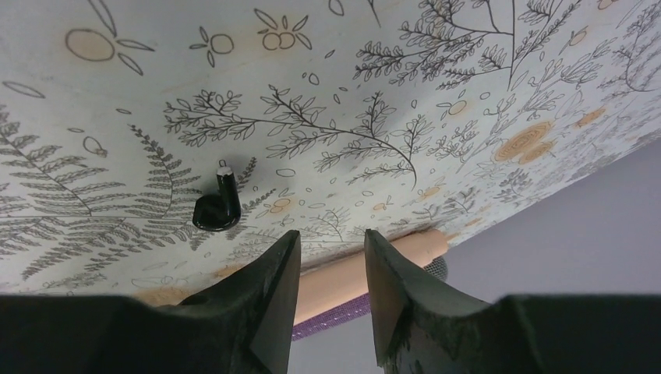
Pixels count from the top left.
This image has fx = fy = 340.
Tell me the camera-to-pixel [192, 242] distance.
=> 169 mm.
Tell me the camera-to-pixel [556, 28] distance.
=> 128 mm.
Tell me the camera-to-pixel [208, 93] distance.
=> 95 mm.
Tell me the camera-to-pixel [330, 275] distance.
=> 274 mm.
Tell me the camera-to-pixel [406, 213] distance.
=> 259 mm.
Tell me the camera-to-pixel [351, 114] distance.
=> 127 mm.
